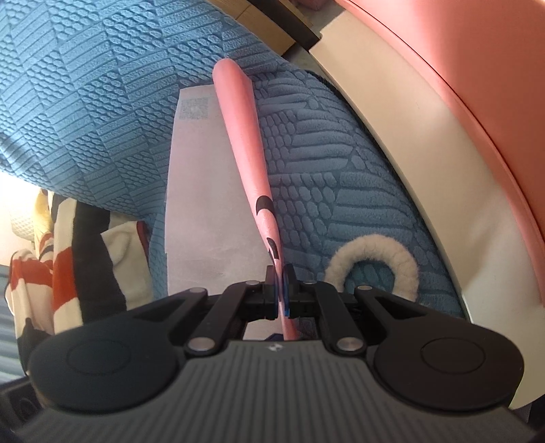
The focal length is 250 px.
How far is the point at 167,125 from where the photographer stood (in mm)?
269

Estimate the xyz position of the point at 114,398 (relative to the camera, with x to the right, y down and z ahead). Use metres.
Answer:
(-0.032, 0.037, 0.033)

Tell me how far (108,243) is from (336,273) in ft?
1.162

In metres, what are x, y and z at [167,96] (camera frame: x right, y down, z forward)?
(-0.118, -0.134, 0.239)

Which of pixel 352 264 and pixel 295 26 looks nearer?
pixel 352 264

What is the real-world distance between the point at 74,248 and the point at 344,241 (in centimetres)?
38.9

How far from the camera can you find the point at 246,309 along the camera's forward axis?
0.298ft

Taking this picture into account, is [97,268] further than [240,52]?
Yes

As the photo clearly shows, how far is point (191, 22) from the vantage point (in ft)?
0.570

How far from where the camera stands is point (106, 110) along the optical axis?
22.6 centimetres

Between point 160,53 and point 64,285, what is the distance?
0.348m

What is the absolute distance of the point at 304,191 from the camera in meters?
0.187

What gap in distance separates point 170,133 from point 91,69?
132 mm

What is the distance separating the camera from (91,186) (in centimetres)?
31.3

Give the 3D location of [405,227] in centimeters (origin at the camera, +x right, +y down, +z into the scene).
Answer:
(7.8, 0.6, 13.6)

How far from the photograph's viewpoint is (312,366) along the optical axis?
0.162 feet

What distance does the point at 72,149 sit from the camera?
9.92 inches

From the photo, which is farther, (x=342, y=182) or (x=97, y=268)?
(x=97, y=268)

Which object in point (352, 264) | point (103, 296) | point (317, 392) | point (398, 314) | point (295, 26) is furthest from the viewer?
point (103, 296)

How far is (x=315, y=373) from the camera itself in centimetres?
4.7

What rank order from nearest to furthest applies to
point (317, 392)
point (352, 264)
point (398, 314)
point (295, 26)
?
point (317, 392) → point (398, 314) → point (352, 264) → point (295, 26)

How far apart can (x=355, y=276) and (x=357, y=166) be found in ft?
0.239

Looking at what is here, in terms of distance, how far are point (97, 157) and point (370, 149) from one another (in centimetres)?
33.5
